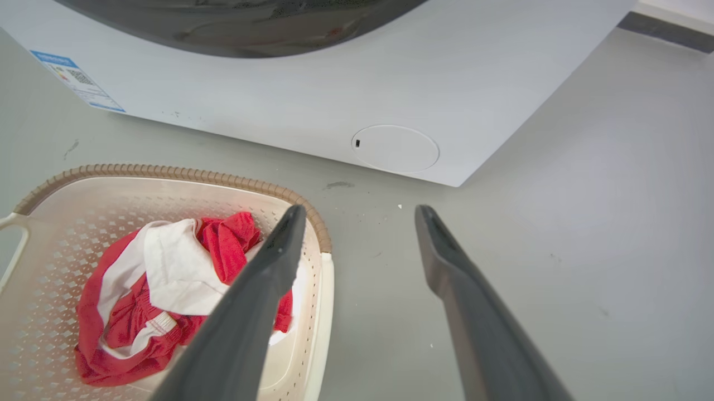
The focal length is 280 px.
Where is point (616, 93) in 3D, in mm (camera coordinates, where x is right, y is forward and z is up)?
(545, 547, 218)

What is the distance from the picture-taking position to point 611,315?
37.0cm

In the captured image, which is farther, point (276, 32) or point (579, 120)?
point (579, 120)

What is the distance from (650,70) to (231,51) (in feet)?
2.860

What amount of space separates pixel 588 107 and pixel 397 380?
60.5cm

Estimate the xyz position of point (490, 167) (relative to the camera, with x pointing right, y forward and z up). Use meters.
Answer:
(0.228, 0.459, 0.051)

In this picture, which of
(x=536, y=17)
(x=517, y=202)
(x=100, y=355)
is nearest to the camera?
(x=536, y=17)

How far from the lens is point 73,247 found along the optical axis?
11.88 inches

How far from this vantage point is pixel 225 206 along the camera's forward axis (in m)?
0.310

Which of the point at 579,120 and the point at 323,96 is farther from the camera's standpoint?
the point at 579,120

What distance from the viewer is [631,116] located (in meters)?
0.524

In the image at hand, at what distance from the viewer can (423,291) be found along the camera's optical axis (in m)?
0.373

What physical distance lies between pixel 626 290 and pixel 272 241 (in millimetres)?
530

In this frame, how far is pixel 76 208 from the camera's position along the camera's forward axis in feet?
0.952

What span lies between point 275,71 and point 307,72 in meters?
0.037

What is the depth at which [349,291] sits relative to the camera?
0.368m

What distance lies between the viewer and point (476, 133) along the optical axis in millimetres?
310

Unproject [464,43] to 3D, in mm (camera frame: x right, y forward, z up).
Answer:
(89, 218, 125)

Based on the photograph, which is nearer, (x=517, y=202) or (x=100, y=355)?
(x=100, y=355)

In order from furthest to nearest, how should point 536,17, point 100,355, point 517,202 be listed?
point 517,202 → point 100,355 → point 536,17

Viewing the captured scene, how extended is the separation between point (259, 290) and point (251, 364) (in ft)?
0.063

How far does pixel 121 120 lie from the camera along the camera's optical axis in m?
0.470

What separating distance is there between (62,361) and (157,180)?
0.741ft
